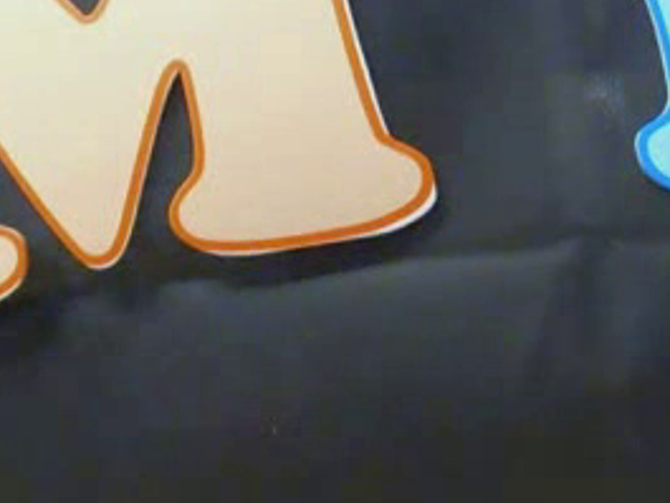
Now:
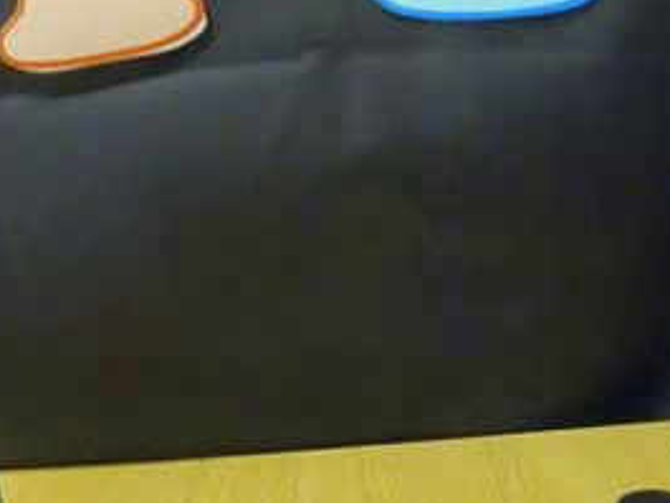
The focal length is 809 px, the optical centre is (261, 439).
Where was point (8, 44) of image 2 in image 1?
[185, 213]
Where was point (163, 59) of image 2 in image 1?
[382, 242]
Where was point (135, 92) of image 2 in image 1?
[347, 284]
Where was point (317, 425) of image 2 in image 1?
out of view
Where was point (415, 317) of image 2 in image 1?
out of view
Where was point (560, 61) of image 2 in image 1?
out of view
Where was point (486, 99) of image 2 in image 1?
out of view
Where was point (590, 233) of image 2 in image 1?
out of view
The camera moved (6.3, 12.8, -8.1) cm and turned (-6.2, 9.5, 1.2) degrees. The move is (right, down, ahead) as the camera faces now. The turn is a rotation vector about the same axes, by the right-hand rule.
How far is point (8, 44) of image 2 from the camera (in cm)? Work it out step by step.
Match in image 1: (185, 213)
Lens distortion: too large to triangulate
Estimated depth ≈ 49.6 cm
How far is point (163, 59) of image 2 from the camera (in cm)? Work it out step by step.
Match in image 1: (382, 242)
Lens distortion: too large to triangulate
Estimated depth ≈ 50.5 cm
